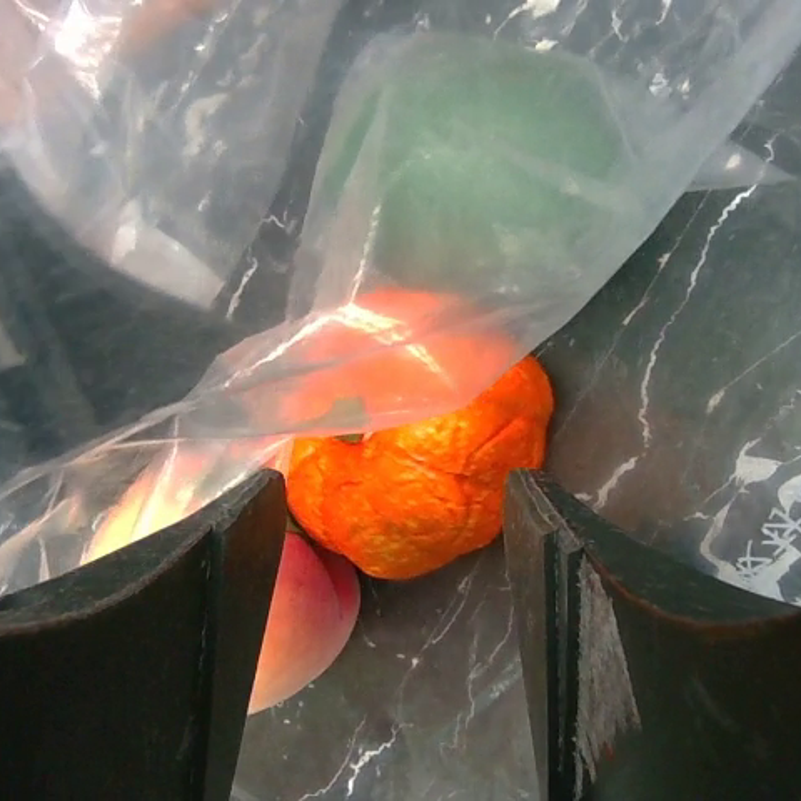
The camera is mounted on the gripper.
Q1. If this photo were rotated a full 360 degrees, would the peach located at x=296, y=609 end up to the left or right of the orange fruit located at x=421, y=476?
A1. left

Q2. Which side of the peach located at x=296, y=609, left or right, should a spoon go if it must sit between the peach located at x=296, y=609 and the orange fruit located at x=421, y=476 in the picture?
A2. right

